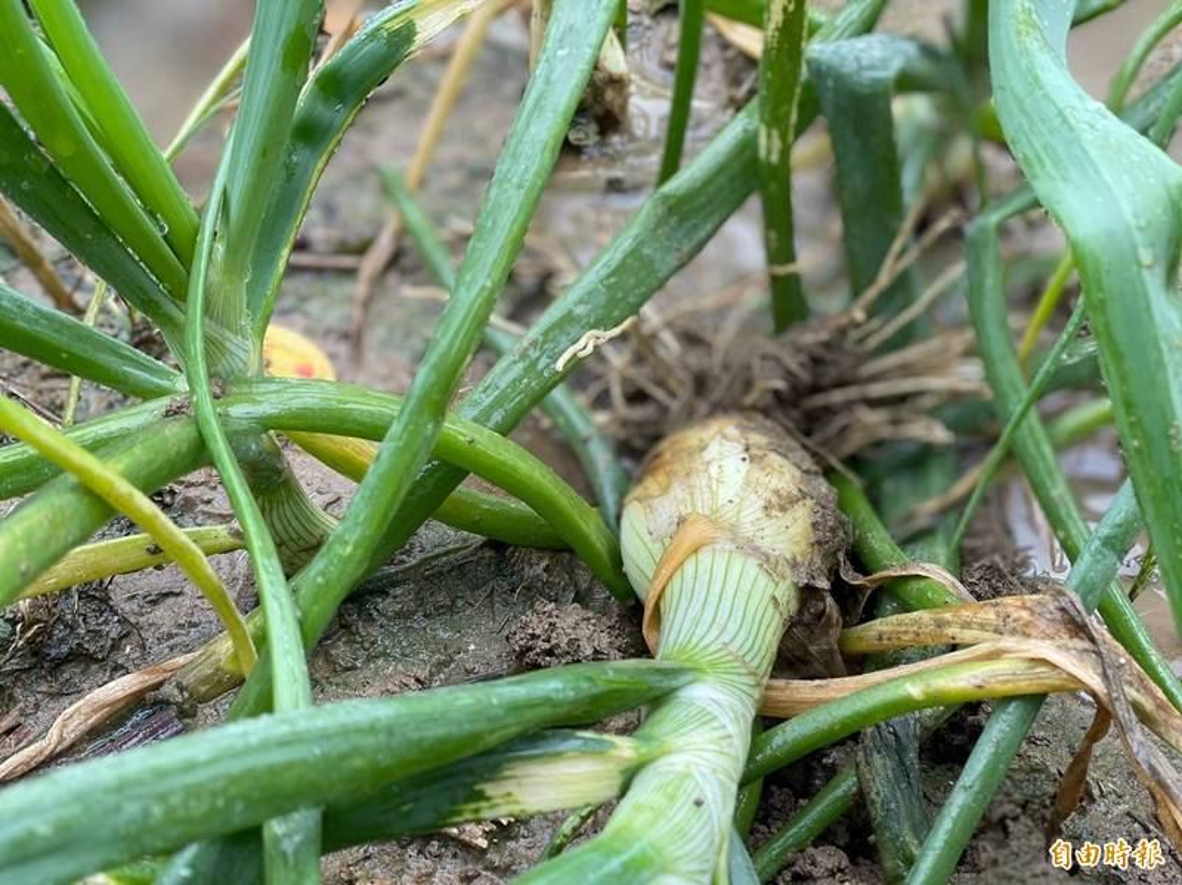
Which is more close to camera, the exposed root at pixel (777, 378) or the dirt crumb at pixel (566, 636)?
dirt crumb
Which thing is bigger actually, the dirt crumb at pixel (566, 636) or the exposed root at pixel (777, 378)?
exposed root
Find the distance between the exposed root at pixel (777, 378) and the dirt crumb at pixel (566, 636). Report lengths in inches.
8.1
